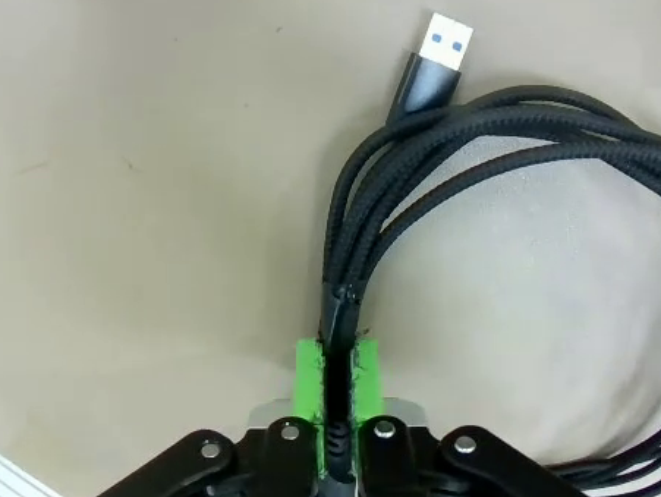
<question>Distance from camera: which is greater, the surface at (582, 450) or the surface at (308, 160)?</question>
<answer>surface at (582, 450)</answer>
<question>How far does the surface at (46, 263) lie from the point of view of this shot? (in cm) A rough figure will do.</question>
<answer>16</answer>
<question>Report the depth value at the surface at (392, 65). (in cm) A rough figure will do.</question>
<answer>14</answer>
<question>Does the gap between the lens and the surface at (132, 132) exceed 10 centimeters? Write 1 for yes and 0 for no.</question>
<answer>1</answer>
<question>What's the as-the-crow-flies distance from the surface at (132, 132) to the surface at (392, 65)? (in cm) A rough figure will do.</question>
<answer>8</answer>
